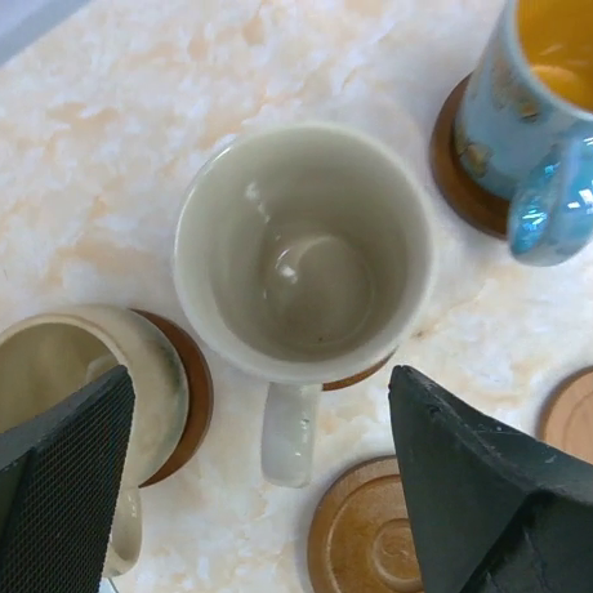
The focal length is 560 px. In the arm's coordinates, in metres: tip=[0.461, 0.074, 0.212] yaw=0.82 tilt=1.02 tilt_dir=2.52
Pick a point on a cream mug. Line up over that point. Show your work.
Cream mug: pixel (302, 261)
Spot straight below the gripper: (285, 383)
Gap right in the picture ≈ -0.011 m, ignoring height (the point only appears right of the landing spot because of the viewpoint)
Gap up in the picture ≈ 0.073 m
Picture right, in the arm's axes = (cos(yaw), sin(yaw)) = (cos(0.82), sin(0.82)) = (0.682, 0.731)
Picture up, in the arm's axes = (-sin(yaw), cos(yaw)) = (-0.731, 0.682)
Move = gap right × picture right + gap up × picture up = -0.011 × (0.682, 0.731) + 0.073 × (-0.731, 0.682) = (-0.061, 0.042) m
New position = tip + move = (0.461, 0.074) + (-0.061, 0.042) = (0.400, 0.116) m
Distance to move = √((-0.061)² + 0.042²) = 0.074 m
Lined up already (within 0.02 m)? 0.074 ≥ 0.02, so no
